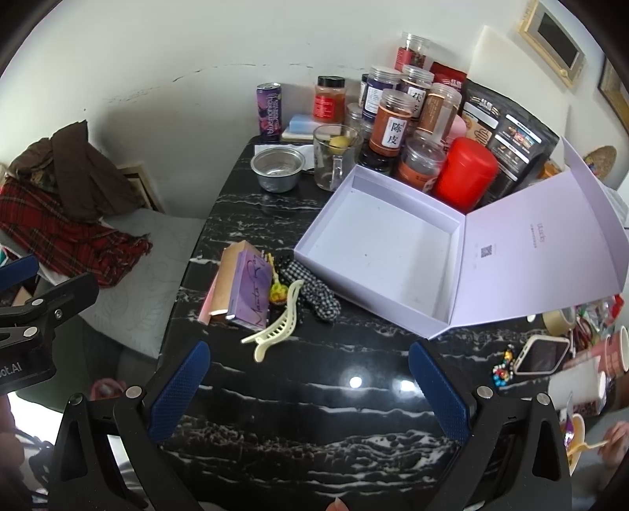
Range to the pink box @ [207, 305]? In mm, please. Leave out the unit.
309
Give me the range from the camera to the point at [421, 236]. In mm, please. Leave out the unit.
395
At what distance from the camera does the point at [278, 452] appear? In mm, please. Leave out the unit.
226
Any idea how far the pink box @ [207, 305] is from the point at [233, 224]? In mm, please. Leave out the unit.
152
Find the distance between the point at [233, 224] and the camera. In mm, please. Leave out the unit.
395
Is the camera more than 400mm away from the point at [295, 261]?
No.
